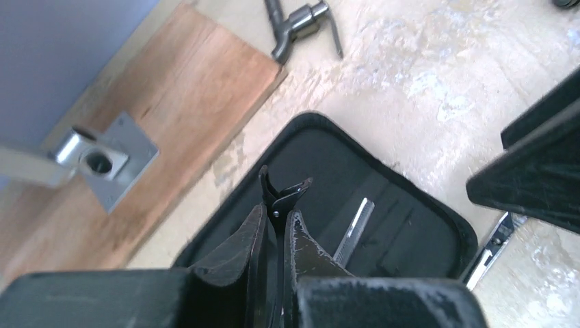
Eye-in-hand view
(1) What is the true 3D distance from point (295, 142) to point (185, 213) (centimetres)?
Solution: That's roughly 16.1 centimetres.
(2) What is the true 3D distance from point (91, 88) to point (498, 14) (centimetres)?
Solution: That's roughly 54.7 centimetres.
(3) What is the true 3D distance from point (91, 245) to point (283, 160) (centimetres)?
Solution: That's roughly 26.7 centimetres.
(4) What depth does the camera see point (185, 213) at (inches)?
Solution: Its depth is about 13.1 inches.
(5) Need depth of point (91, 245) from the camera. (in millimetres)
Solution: It's about 348 millimetres away.
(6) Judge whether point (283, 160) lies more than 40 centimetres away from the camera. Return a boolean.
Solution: False
